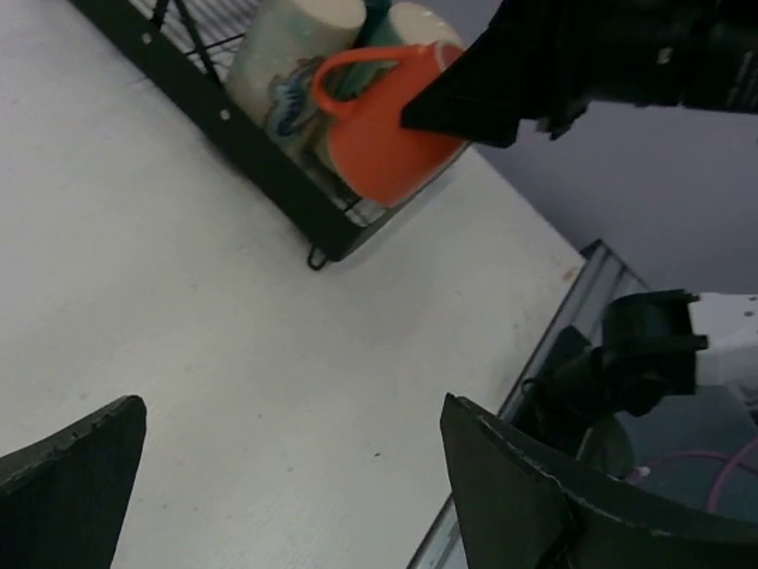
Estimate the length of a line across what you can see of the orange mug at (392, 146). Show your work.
True size ~ 10.5 cm
Edges: (385, 47), (397, 202)
Apparent size = sqrt((397 - 385)**2 + (202 - 47)**2) = 155 px
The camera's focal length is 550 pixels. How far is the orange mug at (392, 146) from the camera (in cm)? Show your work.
Depth = focal length * true size / apparent size = 550 * 10.5 / 155 = 37.3 cm
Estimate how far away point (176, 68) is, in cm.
46.2
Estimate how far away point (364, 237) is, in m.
0.482
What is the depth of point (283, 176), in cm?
45.8
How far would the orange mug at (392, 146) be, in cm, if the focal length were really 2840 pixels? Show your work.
Depth = focal length * true size / apparent size = 2840 * 10.5 / 155 = 192.4 cm
